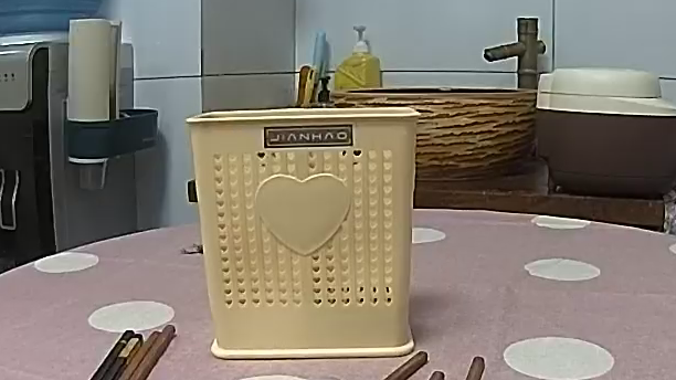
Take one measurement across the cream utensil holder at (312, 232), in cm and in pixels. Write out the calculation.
Physical span ≈ 13.1 cm
Edges: (202, 234), (411, 231)
Span in pixels = sqrt((411 - 202)^2 + (234 - 231)^2) = 209 px
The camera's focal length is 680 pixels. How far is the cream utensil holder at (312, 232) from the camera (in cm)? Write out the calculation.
Distance from the camera = focal length * physical span / span in pixels = 680 * 13.1 / 209 = 42.6 cm
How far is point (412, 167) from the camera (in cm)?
41.1
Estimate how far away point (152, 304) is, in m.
0.522
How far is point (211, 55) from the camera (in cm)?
119.6
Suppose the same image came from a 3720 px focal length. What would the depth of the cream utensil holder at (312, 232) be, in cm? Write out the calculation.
Distance from the camera = focal length * physical span / span in pixels = 3720 * 13.1 / 209 = 233.2 cm
